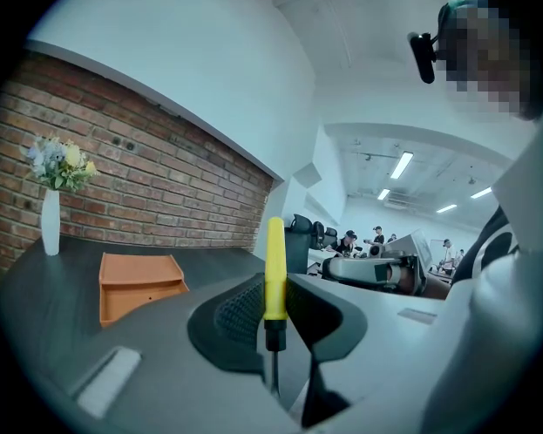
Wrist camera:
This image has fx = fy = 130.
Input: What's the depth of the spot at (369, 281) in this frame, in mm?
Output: 123 mm
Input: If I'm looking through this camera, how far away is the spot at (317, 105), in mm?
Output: 1218 mm
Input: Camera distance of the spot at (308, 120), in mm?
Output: 1175 mm
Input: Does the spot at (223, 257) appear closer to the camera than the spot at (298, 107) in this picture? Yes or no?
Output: yes
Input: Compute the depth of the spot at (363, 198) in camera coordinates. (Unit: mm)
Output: 4529 mm
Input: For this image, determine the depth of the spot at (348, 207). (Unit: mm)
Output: 4814 mm
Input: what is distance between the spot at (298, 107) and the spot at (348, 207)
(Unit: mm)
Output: 4719 mm
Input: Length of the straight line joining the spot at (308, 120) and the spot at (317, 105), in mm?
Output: 326 mm
